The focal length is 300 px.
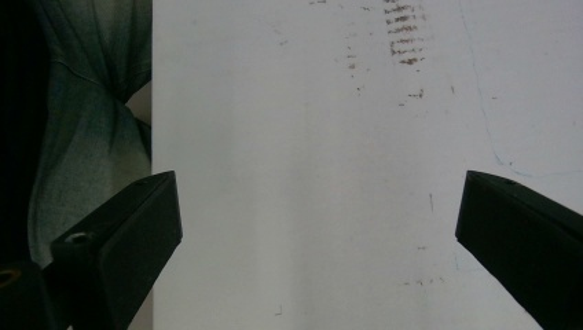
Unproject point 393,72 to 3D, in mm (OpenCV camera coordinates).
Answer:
(95, -86, 276)

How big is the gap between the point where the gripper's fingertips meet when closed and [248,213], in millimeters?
151

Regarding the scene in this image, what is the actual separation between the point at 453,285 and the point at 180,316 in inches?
8.73

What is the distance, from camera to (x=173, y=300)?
23.9 cm

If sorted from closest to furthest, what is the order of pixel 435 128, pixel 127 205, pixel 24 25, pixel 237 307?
1. pixel 127 205
2. pixel 237 307
3. pixel 435 128
4. pixel 24 25

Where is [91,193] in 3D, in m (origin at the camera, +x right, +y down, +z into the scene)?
(-0.237, 0.034, 0.353)

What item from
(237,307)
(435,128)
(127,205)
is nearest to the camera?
(127,205)

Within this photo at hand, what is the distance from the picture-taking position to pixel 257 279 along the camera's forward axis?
0.242 metres

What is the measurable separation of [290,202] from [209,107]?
0.365 feet

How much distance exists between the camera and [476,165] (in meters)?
0.262

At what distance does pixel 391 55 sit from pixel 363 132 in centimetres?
8.1

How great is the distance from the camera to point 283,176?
258mm

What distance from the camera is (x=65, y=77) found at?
14.89 inches

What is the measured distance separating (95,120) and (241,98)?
0.248 metres

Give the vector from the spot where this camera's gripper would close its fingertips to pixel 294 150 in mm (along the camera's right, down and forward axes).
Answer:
(-5, -19, 150)

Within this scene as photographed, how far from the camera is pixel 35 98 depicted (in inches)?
13.57

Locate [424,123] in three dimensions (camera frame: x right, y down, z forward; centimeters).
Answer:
(12.0, -3.7, 26.8)

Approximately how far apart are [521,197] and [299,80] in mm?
224

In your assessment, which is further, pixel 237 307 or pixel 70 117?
pixel 70 117

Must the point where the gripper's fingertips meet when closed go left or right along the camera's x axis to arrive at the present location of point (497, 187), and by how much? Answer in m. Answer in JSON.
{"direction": "right", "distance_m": 0.045}

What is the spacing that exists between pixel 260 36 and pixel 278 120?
0.084 metres

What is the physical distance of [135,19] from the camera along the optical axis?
1.420 ft

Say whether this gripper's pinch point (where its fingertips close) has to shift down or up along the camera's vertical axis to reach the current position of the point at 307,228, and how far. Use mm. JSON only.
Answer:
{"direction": "down", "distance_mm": 47}

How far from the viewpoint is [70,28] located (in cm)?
39.9

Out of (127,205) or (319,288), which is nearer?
(127,205)

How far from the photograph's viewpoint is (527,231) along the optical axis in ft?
0.226

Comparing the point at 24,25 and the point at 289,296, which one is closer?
the point at 289,296
